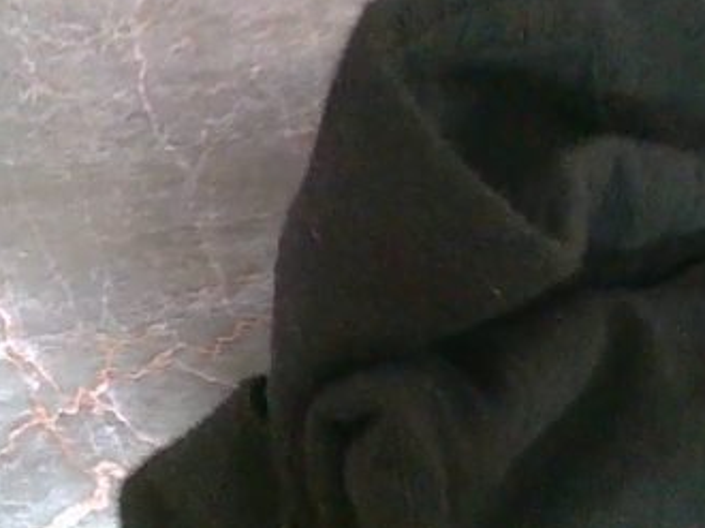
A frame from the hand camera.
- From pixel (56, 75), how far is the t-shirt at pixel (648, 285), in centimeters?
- 11.2 cm
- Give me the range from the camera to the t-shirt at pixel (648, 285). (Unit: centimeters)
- 15.7 cm
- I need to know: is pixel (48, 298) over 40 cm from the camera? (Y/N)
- N
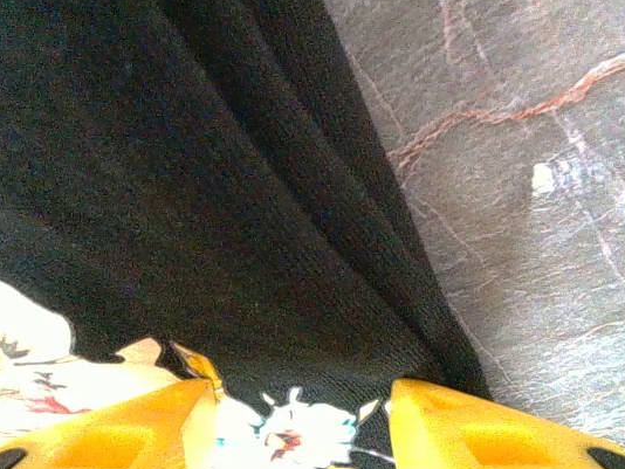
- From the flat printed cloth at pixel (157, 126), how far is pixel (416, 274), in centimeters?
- 5.0 cm
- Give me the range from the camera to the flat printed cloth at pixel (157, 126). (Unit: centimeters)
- 7.0 cm
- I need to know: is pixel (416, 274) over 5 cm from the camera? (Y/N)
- Y
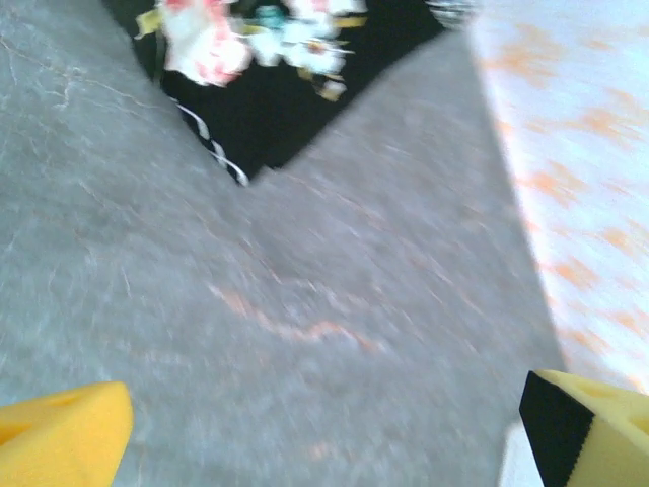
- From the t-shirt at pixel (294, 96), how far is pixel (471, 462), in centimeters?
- 49.5 cm
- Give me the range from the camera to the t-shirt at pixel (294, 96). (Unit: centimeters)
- 24.0 cm
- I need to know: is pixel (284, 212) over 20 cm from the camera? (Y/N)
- Y
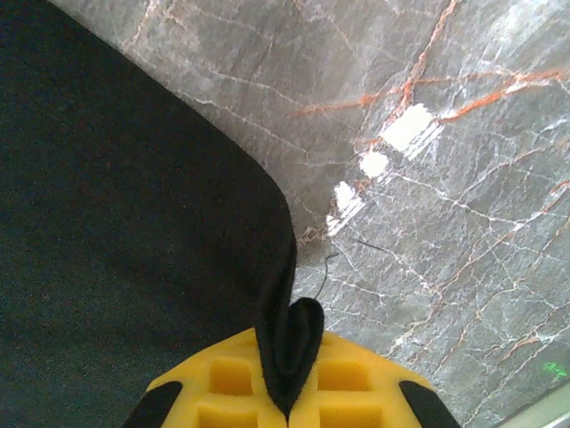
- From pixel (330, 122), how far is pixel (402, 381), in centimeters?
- 6.1 cm
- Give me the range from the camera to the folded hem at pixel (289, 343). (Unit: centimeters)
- 7.8 cm
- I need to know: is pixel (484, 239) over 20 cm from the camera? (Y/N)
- N
